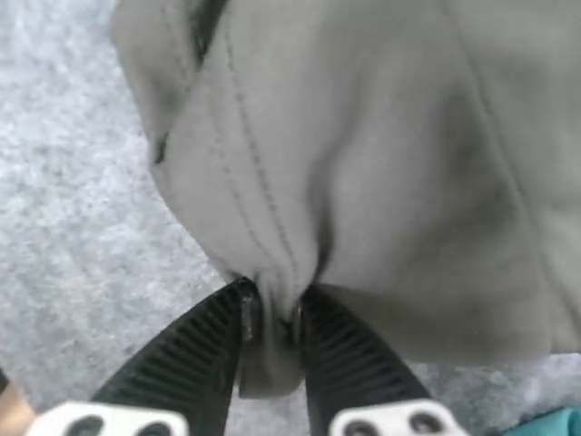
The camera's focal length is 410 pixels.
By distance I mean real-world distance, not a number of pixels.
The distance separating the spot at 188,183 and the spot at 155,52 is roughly 2.9 centimetres.
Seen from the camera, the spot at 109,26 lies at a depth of 8.5 centimetres.
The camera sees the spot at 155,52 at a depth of 8.6 centimetres.
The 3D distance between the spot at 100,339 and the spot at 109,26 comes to 8.1 centimetres.
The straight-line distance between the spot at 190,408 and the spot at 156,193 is 4.9 centimetres.
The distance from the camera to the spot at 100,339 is 11.5 centimetres.
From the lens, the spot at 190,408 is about 8.0 centimetres away.
